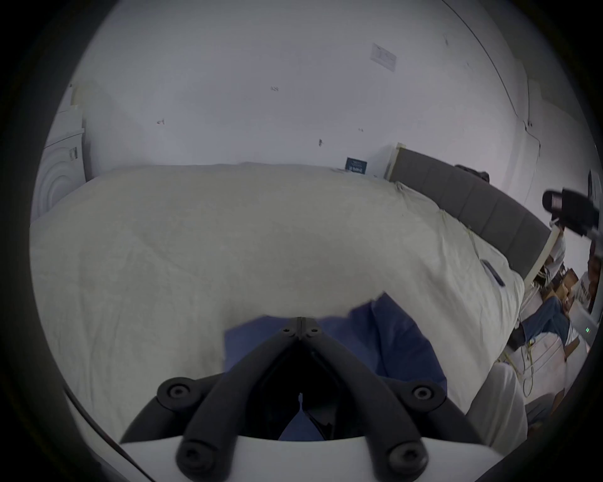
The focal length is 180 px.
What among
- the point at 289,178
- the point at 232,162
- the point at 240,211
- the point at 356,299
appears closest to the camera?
the point at 356,299

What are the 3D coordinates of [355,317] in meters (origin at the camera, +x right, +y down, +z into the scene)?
(0.071, 0.101, 0.216)

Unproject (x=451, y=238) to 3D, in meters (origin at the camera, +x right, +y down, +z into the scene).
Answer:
(0.588, -0.013, 0.539)

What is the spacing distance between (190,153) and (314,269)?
3.287ft

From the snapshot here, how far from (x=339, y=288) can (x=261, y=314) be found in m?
0.13

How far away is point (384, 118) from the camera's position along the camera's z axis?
38.71 inches

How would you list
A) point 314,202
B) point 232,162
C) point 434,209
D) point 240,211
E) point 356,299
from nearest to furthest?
1. point 356,299
2. point 240,211
3. point 314,202
4. point 434,209
5. point 232,162

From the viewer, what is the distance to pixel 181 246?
26.5 cm

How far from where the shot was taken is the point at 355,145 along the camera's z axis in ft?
3.50

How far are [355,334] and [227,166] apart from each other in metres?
0.88

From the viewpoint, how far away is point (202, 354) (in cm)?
14.5

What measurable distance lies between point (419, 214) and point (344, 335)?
70.2cm

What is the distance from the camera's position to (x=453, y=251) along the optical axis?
1.516 ft

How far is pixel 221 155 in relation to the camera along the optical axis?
0.88 meters

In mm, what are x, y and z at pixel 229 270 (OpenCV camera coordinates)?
(-108, 44, 250)

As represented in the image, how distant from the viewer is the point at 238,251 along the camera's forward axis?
0.949ft

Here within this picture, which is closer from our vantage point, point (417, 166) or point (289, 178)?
point (289, 178)

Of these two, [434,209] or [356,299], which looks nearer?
[356,299]

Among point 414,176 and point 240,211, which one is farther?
point 414,176

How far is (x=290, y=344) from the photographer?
7.8cm

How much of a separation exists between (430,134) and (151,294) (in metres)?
1.95

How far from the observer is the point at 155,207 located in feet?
1.14

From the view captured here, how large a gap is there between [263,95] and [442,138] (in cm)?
165.0
